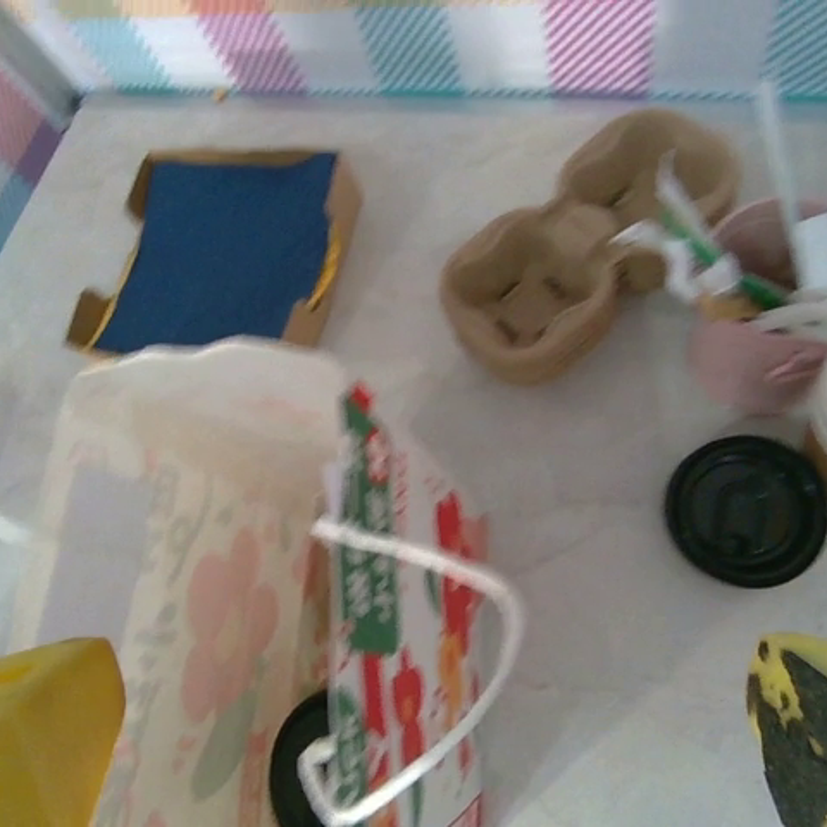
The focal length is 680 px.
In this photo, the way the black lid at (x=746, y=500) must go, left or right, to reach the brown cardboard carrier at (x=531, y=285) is left.
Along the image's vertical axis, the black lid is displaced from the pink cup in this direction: down.
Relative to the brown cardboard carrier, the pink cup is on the right in the image.
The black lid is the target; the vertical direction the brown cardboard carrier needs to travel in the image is down.
